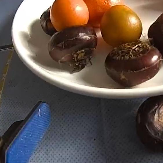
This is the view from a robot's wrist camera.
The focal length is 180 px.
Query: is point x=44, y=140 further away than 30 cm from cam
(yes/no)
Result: no
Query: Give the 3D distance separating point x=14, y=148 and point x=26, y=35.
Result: roughly 12.9 cm
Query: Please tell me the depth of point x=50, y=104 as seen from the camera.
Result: roughly 15.7 cm
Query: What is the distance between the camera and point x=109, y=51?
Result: roughly 15.9 cm
